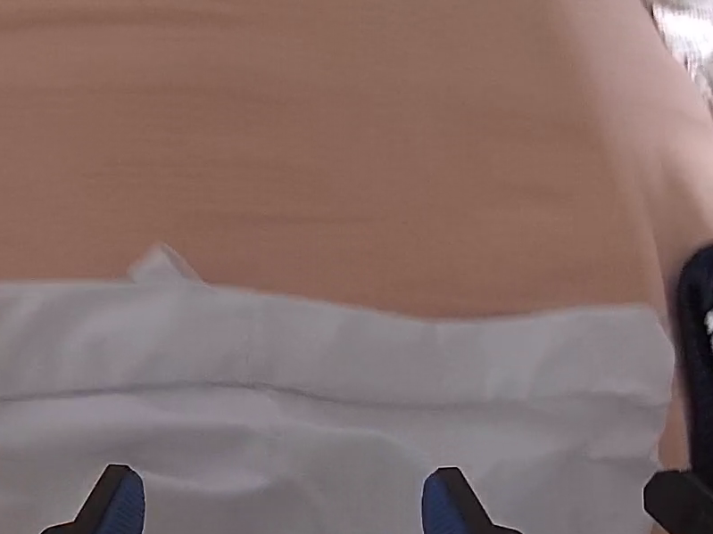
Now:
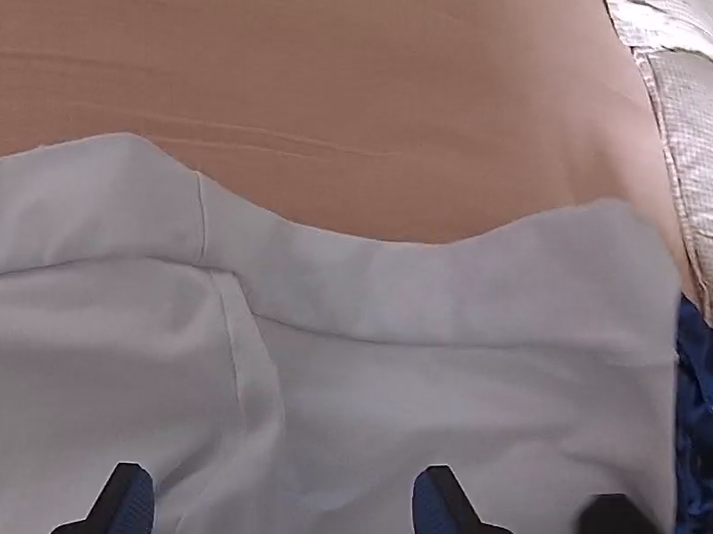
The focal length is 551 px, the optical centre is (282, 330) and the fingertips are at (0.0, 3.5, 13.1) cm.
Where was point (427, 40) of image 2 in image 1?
[495, 95]
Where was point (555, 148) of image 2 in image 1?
[630, 180]
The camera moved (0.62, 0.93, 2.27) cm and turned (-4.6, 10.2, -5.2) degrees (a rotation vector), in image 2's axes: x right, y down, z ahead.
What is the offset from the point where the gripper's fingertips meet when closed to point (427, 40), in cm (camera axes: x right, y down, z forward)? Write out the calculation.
Match in image 1: (495, 95)
Lens distortion: too large to triangulate
Depth by eye ≈ 25.0 cm
Right of the camera ≈ 7.5 cm
Down from the camera ≈ -15.0 cm
Offset = (right, down, depth) - fingertips = (7.5, -15.0, 25.0) - (0.0, 3.5, 13.1) = (7.5, -18.5, 11.9) cm
Between the fingers? no
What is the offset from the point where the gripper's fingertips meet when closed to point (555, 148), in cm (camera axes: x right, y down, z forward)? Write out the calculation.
Match in image 1: (630, 180)
Lens distortion: too large to triangulate
Depth by eye ≈ 28.7 cm
Right of the camera ≈ 16.3 cm
Down from the camera ≈ -10.9 cm
Offset = (right, down, depth) - fingertips = (16.3, -10.9, 28.7) - (0.0, 3.5, 13.1) = (16.3, -14.4, 15.6) cm
Between the fingers? no
